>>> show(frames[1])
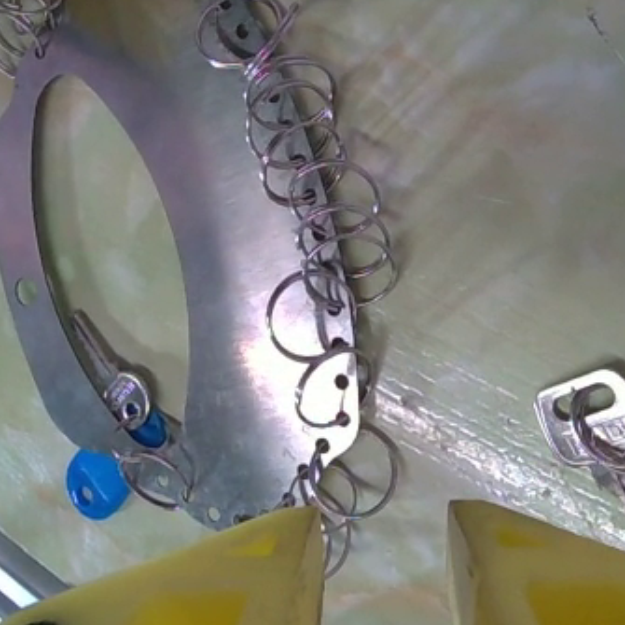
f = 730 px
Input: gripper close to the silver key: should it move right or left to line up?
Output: Left
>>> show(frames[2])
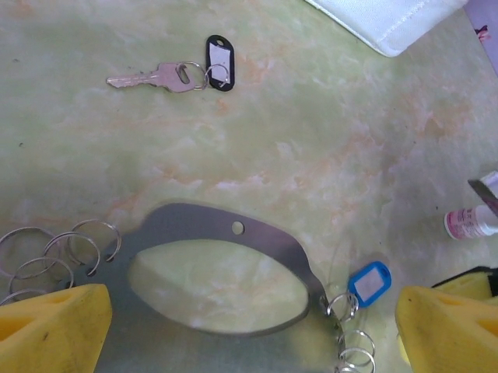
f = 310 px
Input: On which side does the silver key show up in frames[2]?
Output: Left
